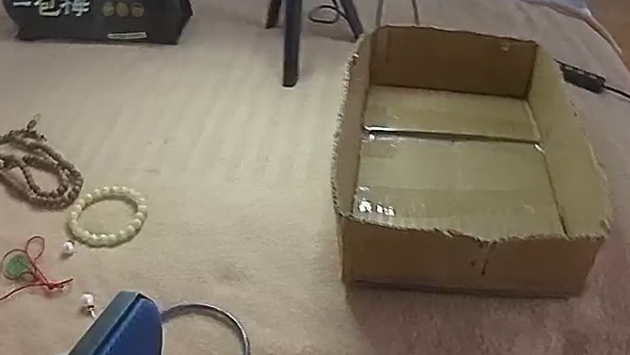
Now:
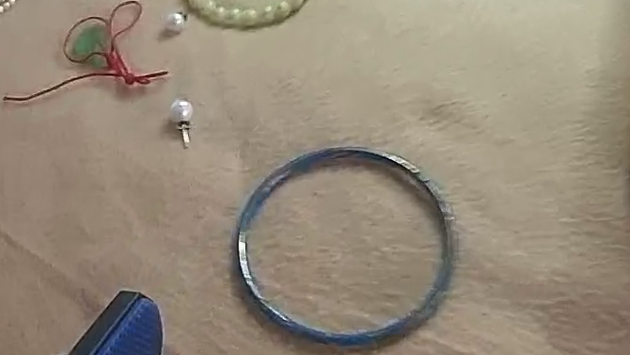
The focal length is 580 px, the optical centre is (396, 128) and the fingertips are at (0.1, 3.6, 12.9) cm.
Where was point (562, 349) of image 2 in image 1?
out of view
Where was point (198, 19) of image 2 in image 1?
[81, 243]
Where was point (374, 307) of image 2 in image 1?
out of view
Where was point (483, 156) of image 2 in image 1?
[257, 294]
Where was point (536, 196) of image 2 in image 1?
[290, 309]
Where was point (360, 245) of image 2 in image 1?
[199, 352]
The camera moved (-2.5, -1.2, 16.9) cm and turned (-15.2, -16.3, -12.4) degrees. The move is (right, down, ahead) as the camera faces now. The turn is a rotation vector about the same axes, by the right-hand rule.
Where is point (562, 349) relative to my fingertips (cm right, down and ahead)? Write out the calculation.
Same point in image 1: out of view, so can't triangulate
Depth by eye ≈ 16.2 cm
Right of the camera ≈ 5.1 cm
Down from the camera ≈ 6.7 cm
From the fingertips = (right, down, depth) - fingertips = (5.1, 6.7, 16.2) - (0.1, 3.6, 12.9) = (5.0, 3.1, 3.3) cm
Would the fingertips close on that exact spot? no
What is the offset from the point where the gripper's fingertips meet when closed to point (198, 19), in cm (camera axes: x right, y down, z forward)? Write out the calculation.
Same point in image 1: (81, 243)
Lens distortion: too large to triangulate
Depth by eye ≈ 24.6 cm
Right of the camera ≈ -8.8 cm
Down from the camera ≈ -4.9 cm
From the fingertips = (right, down, depth) - fingertips = (-8.8, -4.9, 24.6) - (0.1, 3.6, 12.9) = (-8.9, -8.5, 11.7) cm
Would the fingertips close on that exact spot? no
